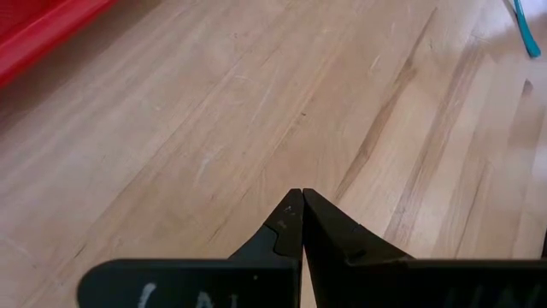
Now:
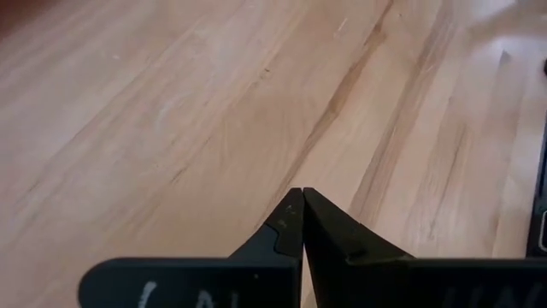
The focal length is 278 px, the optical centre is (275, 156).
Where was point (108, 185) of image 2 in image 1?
[151, 245]
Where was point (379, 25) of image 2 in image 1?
[410, 59]
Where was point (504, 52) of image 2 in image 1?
[526, 82]
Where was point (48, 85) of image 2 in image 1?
[91, 143]
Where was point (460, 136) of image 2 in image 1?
[481, 171]
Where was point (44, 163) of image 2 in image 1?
[89, 227]
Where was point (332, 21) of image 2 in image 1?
[365, 58]
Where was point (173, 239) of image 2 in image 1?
hidden
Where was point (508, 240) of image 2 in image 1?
hidden
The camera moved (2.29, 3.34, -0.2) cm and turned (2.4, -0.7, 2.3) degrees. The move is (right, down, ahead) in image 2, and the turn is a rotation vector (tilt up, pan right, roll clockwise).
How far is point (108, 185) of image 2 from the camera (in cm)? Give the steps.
Match in image 1: (151, 245)
Lens distortion: small
Corrected for the turn = (151, 245) rotated by (-2.4, 0.7, -2.3) degrees = (157, 262)
Disparity in y = 262 - 185 = 77 px
Pixels from centre = 262 - 156 = 106 px
Depth = (focal length · move down - pixels from centre · move ahead) / disparity = (278 · 3.34 - 106 · (-0.2)) / 77 = (928.52 - (-21.2)) / 77 = 949.72 / 77 = 12.3 cm
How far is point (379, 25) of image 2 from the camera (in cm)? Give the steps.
Match in image 1: (410, 59)
Lens distortion: small
Corrected for the turn = (410, 59) rotated by (-2.4, 0.7, -2.3) degrees = (409, 66)
Disparity in y = 66 - 25 = 41 px
Pixels from centre = 66 - 156 = -90 px
Depth = (focal length · move down - pixels from centre · move ahead) / disparity = (278 · 3.34 - (-90) · (-0.2)) / 41 = (928.52 - 18) / 41 = 910.52 / 41 = 22.2 cm
